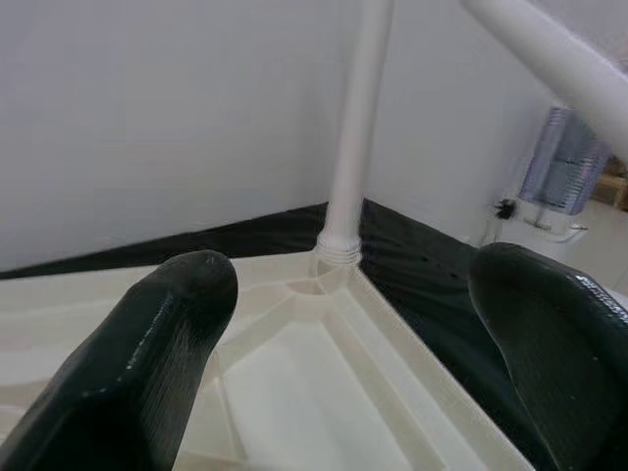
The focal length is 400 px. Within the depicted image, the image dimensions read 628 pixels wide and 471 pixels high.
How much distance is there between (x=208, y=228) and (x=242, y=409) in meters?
0.33

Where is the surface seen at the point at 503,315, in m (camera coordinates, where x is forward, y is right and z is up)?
(0.088, 0.042, -0.019)

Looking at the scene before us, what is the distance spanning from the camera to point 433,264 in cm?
55.1

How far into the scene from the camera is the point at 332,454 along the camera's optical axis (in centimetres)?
28.0

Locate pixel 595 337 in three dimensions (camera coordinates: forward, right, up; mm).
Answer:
(62, 43, -17)

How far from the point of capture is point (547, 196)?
3.474 feet

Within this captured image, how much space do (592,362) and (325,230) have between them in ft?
1.33

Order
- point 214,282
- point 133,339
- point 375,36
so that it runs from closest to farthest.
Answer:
point 133,339
point 214,282
point 375,36

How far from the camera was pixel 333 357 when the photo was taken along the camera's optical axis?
370 mm

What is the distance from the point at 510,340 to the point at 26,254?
49.5cm

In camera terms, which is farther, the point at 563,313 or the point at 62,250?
the point at 62,250

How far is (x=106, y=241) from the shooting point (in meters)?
0.49

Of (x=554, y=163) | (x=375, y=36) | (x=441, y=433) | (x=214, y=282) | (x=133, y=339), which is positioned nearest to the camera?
(x=133, y=339)

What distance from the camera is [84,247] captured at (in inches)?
18.66

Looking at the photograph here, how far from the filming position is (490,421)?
0.30 m

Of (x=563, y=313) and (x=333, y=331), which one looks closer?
(x=563, y=313)

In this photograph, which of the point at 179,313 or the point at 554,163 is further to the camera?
the point at 554,163

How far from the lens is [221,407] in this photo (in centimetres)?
30.0

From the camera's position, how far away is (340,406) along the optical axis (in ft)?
1.05

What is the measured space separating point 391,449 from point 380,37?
1.178 ft

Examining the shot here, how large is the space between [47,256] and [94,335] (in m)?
0.47

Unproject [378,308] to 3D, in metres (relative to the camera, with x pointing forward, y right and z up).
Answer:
(0.407, 0.063, -0.078)
